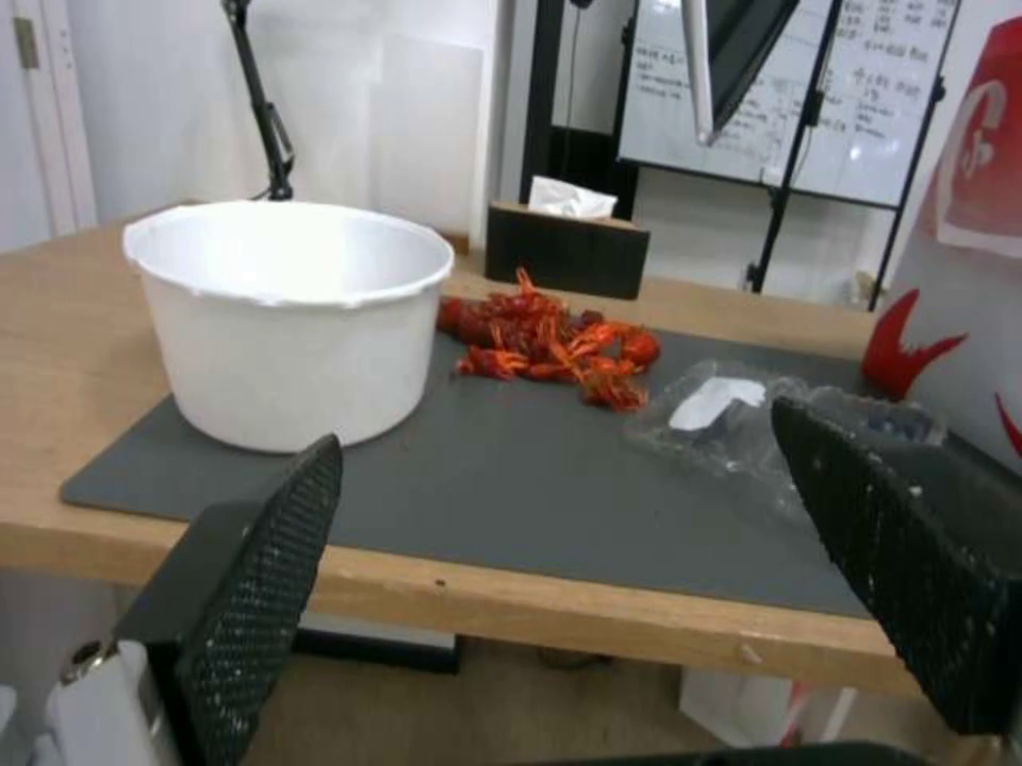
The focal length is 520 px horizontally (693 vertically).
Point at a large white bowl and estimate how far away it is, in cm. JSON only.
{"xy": [289, 319], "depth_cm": 29.6}
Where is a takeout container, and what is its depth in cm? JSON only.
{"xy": [752, 438], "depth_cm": 41.6}
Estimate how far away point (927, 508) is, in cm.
7.8
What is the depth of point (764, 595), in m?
0.302
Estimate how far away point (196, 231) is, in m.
0.415
